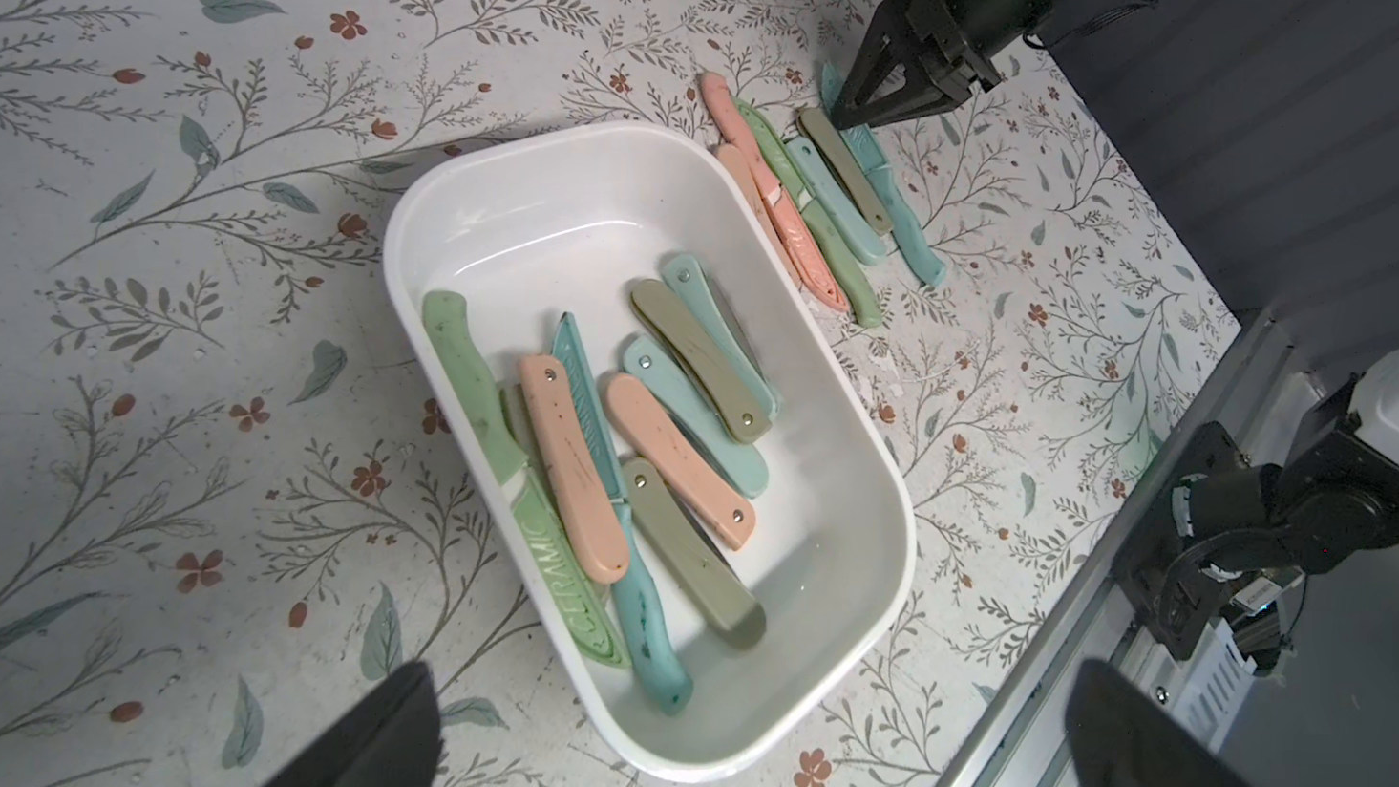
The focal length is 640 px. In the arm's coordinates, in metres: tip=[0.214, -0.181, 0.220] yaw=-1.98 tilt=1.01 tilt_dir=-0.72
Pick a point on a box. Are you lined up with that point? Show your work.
Box: pixel (405, 251)
Going straight down, the gripper lands at: (528, 683)
Gap right in the image ≈ -0.075 m
Gap up in the image ≈ 0.138 m
Image right, in the arm's axes = (cos(yaw), sin(yaw)) = (cos(-1.98), sin(-1.98)) = (-0.398, -0.917)
Image up, in the arm's axes = (-sin(yaw), cos(yaw)) = (0.917, -0.398)
Move = gap right · image right + gap up · image up = -0.075 · (-0.398, -0.917) + 0.138 · (0.917, -0.398) = (0.156, 0.014) m
Target = tip + move = (0.214, -0.181) + (0.156, 0.014) = (0.370, -0.167) m
Length of the move = √(0.156² + 0.014²) = 0.157 m
Lined up (within 0.02 m)? 0.157 ≥ 0.02, so no
